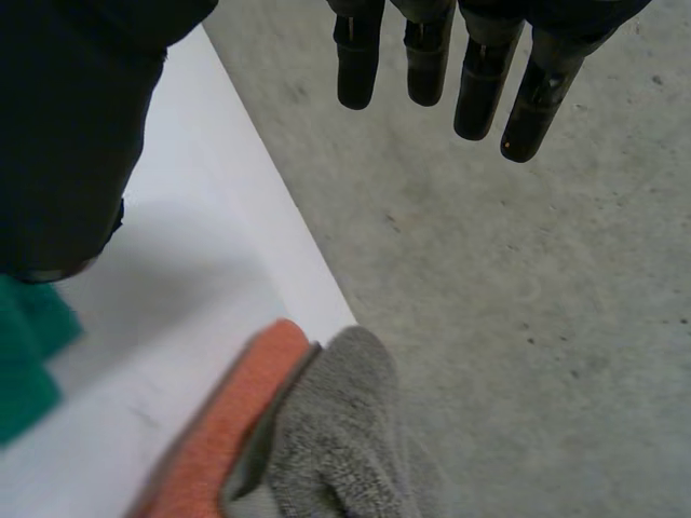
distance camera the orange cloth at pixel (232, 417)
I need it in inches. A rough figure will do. The depth is 9 inches.
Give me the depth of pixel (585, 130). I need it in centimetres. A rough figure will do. 49 centimetres.
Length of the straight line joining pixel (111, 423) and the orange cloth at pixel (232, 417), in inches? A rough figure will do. 2 inches or so.
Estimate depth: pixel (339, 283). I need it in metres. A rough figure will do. It's 0.61 metres away.
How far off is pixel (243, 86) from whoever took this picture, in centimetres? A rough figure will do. Its depth is about 56 centimetres.
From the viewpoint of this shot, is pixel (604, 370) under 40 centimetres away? No.
